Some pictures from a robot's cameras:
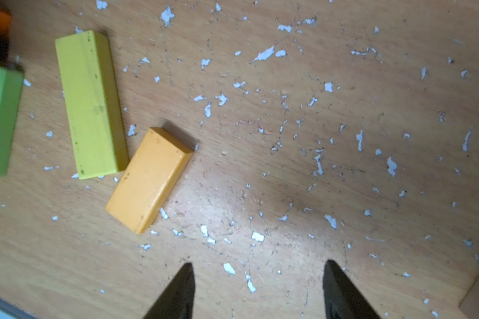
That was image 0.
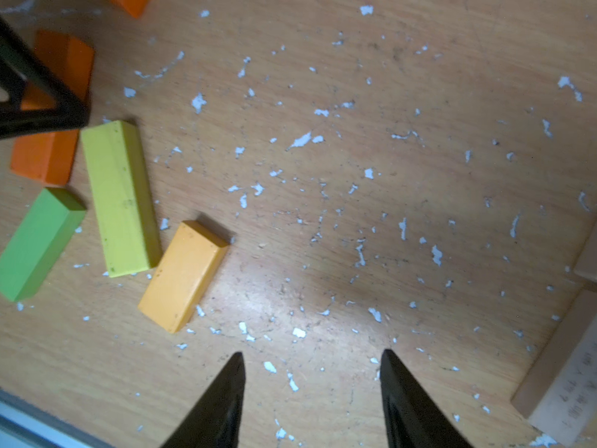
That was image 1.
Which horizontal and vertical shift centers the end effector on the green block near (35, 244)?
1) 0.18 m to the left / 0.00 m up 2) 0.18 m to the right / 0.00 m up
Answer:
1
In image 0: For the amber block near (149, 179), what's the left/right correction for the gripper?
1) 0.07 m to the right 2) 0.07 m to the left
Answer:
2
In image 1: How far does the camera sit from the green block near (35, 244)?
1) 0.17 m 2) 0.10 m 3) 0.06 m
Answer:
1
